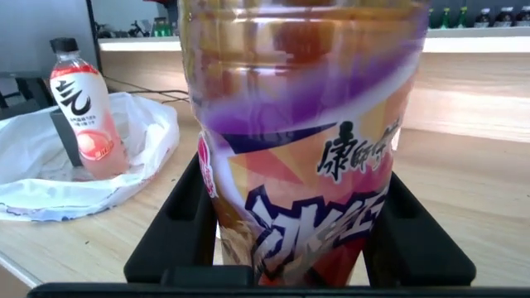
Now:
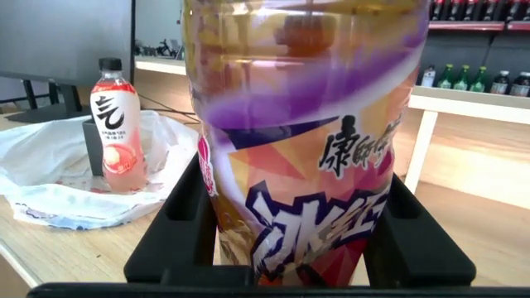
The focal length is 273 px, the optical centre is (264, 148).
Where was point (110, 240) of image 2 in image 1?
[97, 225]
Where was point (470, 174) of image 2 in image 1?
[452, 114]
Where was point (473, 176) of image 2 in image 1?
[455, 116]
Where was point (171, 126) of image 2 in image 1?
[146, 105]
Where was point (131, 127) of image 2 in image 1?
[101, 111]
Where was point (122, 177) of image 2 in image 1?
[101, 163]
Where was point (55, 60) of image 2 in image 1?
[13, 52]
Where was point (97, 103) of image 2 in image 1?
[58, 88]
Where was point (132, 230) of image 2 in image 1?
[119, 214]
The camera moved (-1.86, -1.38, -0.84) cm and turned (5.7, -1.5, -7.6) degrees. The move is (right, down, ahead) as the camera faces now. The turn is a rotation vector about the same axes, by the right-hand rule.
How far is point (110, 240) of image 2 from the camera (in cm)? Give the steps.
In image 1: (97, 225)
Lens distortion: small
Corrected for the turn = (97, 225) rotated by (-5.7, 1.5, 7.6) degrees = (91, 231)
Shift in x = 91 - 110 = -19 px
Pixels from centre = 91 - 264 = -173 px
Depth = (focal length * move right - pixels from centre * move ahead) / shift = (273 * (-1.86) - (-173) * (-0.84)) / (-19) = (-507.78 - 145.32) / (-19) = -653.1 / (-19) = 34.4 cm
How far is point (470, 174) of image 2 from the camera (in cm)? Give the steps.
In image 1: (452, 114)
Lens distortion: small
Corrected for the turn = (452, 114) rotated by (-5.7, 1.5, 7.6) degrees = (463, 167)
Shift in x = 463 - 470 = -7 px, too small to triangulate
Depth: about 48.6 cm
